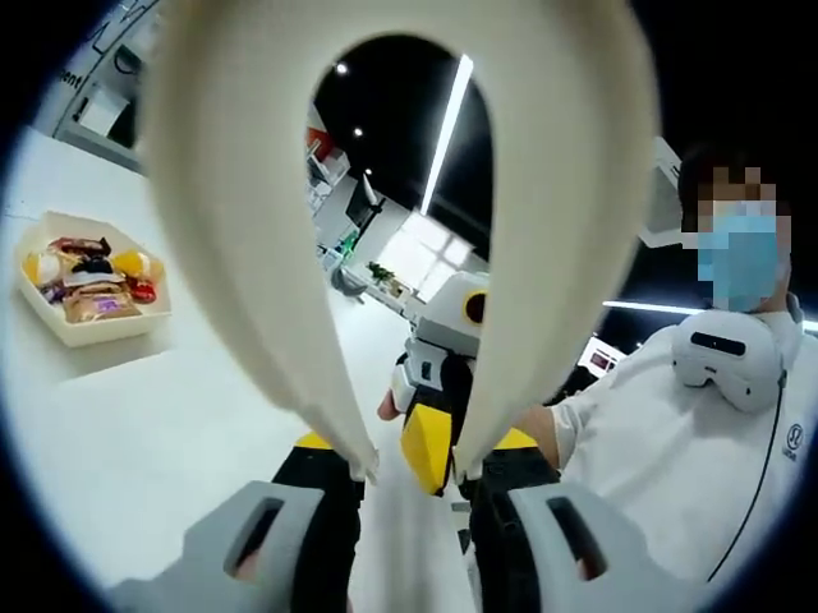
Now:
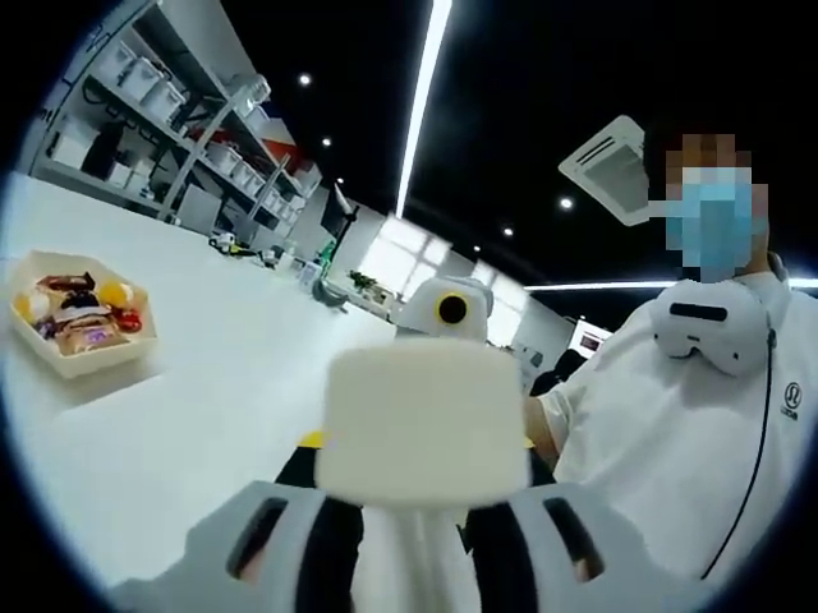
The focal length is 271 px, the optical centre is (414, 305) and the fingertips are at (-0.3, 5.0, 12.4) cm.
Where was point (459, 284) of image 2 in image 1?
[489, 282]
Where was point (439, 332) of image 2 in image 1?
[464, 330]
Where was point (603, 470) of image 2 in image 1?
[607, 491]
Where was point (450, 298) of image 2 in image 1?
[479, 295]
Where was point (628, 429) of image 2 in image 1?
[636, 451]
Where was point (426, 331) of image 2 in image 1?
[452, 327]
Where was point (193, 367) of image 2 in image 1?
[209, 347]
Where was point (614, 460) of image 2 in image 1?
[618, 481]
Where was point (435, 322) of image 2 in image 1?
[461, 319]
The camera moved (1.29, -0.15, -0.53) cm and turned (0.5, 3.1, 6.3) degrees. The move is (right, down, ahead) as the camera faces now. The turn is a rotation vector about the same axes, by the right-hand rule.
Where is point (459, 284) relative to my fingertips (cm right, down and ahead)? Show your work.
In image 1: (489, 282)
Lens distortion: too large to triangulate
Depth by eye: about 23.2 cm
Right of the camera = (x - centre x) * depth / focal length = (459 - 414) * 23.2 / 271 = 3.9 cm
Down from the camera = (y - centre y) * depth / focal length = (284 - 305) * 23.2 / 271 = -1.8 cm
Offset = (right, down, depth) - fingertips = (3.9, -1.8, 23.2) - (-0.3, 5.0, 12.4) = (4.2, -6.8, 10.8) cm
Would closing now pinch that exact spot? no
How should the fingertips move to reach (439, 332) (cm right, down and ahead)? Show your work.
In image 1: (464, 330)
Lens distortion: too large to triangulate
Depth by eye: about 22.5 cm
Right of the camera = (x - centre x) * depth / focal length = (439 - 414) * 22.5 / 271 = 2.1 cm
Down from the camera = (y - centre y) * depth / focal length = (332 - 305) * 22.5 / 271 = 2.2 cm
Offset = (right, down, depth) - fingertips = (2.1, 2.2, 22.5) - (-0.3, 5.0, 12.4) = (2.4, -2.8, 10.1) cm
Would closing now pinch that exact spot? no
